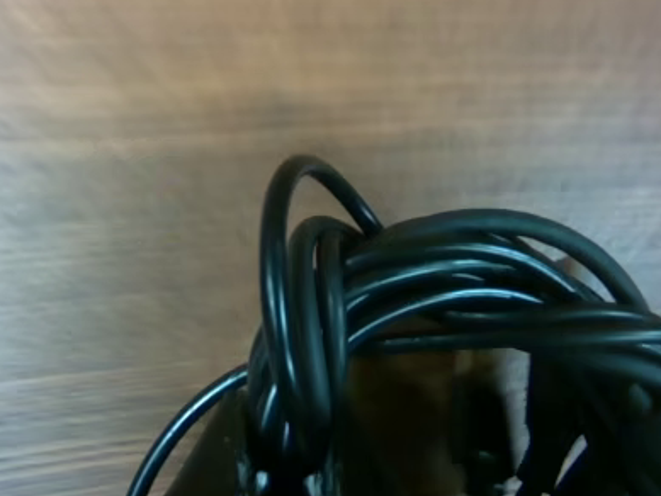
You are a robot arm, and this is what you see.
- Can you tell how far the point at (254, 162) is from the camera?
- 0.116 m
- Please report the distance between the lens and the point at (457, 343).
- 0.099 m
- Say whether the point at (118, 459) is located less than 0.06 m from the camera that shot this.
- nope
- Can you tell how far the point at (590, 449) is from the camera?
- 0.101 m
